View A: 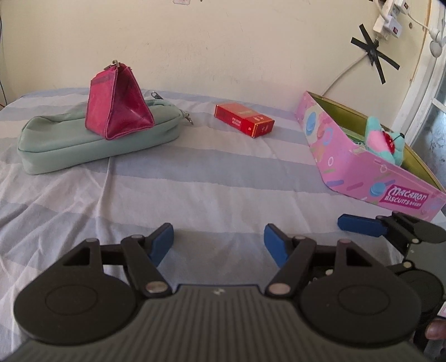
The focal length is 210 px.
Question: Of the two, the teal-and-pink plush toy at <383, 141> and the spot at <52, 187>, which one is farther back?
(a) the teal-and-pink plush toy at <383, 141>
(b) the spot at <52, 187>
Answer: (a)

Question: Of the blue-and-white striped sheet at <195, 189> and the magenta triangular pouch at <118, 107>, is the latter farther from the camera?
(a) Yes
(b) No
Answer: (b)

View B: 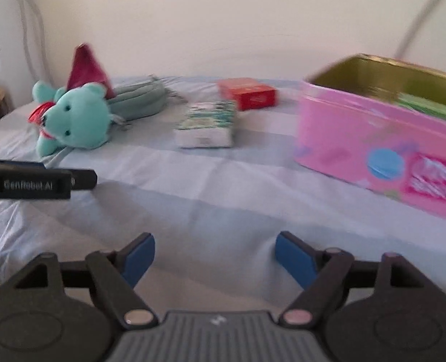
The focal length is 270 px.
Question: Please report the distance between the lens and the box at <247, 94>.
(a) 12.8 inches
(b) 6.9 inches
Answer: (a)

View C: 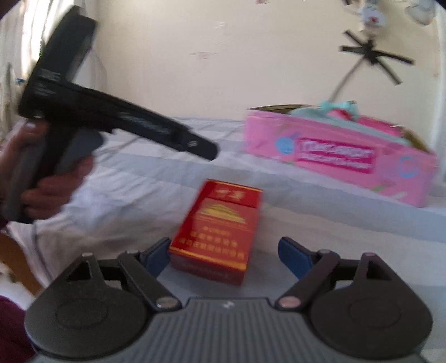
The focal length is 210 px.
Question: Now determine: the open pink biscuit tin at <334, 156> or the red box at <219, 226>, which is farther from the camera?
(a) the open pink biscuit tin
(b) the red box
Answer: (a)

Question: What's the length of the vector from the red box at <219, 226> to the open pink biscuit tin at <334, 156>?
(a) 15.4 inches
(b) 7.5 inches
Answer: (b)

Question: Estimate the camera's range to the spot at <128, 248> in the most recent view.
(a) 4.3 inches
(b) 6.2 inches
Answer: (b)

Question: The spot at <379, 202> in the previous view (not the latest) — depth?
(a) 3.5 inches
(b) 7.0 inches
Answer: (b)

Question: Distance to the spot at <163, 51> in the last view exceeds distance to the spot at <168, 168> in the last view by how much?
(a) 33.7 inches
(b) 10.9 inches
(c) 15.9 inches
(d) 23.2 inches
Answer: (b)

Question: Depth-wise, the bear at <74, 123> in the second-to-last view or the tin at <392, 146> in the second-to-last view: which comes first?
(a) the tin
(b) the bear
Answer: (a)

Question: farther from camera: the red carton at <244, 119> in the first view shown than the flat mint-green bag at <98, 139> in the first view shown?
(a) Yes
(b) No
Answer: (a)

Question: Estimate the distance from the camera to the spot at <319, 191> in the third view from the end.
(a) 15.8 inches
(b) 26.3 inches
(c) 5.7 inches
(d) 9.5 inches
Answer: (d)

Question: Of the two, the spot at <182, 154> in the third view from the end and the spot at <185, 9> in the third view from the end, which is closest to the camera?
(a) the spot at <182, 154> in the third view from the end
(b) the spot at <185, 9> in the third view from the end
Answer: (a)

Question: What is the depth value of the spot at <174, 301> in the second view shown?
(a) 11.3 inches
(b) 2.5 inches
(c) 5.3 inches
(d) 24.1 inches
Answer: (c)

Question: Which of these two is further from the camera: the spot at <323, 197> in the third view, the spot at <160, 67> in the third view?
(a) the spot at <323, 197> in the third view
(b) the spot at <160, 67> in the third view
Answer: (b)

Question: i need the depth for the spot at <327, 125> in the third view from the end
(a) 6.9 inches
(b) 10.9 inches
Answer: (b)

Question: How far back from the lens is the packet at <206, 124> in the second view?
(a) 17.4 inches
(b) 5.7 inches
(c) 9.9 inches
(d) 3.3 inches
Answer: (c)

